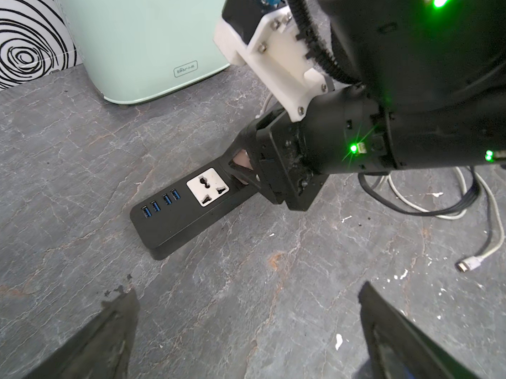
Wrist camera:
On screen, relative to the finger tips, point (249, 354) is lower.
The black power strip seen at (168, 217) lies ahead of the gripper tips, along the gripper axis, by 124 mm.
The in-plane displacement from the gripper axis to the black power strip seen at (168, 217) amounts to 75 mm to the left and 57 mm down.
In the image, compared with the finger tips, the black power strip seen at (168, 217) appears higher.
